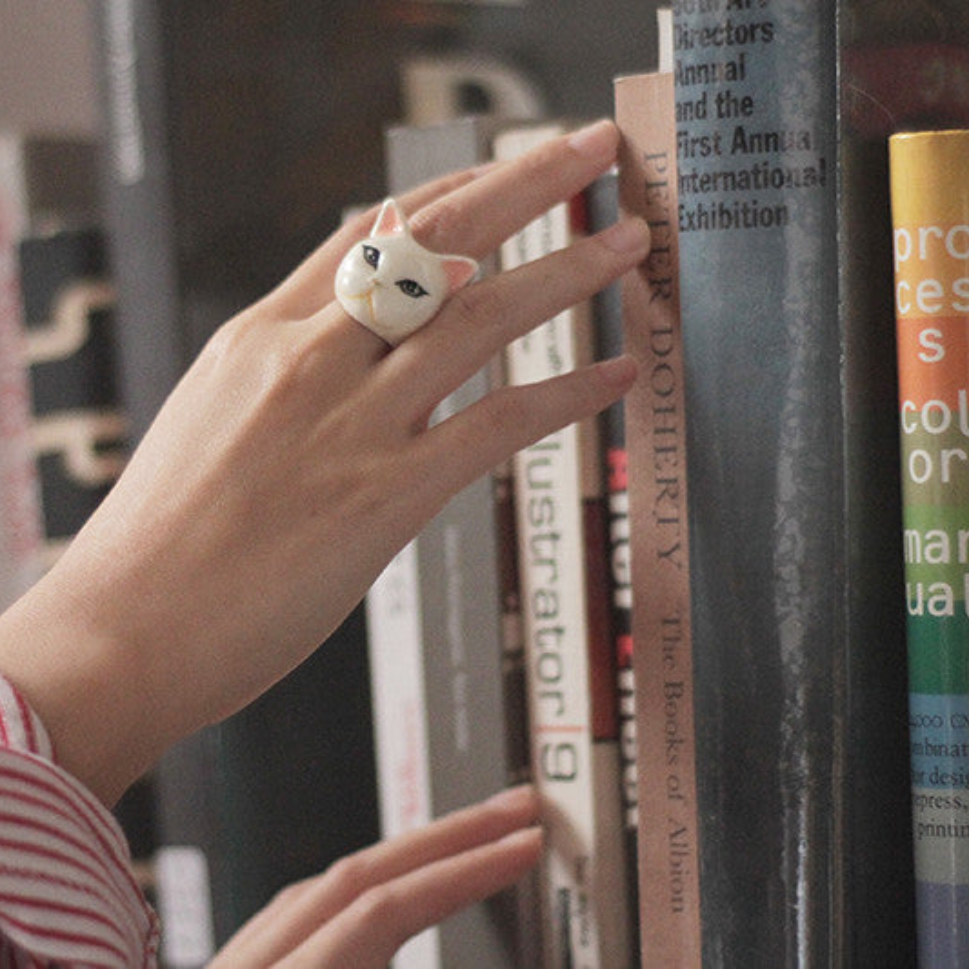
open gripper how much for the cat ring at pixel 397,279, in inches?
1.1in
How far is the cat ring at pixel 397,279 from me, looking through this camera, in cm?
46.4cm
